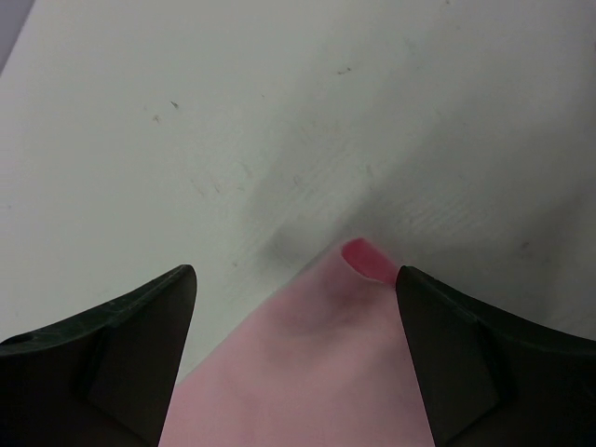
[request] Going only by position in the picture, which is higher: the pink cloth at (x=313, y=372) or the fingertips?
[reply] The fingertips are higher in the picture.
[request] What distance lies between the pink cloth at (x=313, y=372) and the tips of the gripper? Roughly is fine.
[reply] 5 cm away.
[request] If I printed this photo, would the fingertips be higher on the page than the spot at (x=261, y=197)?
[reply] No.
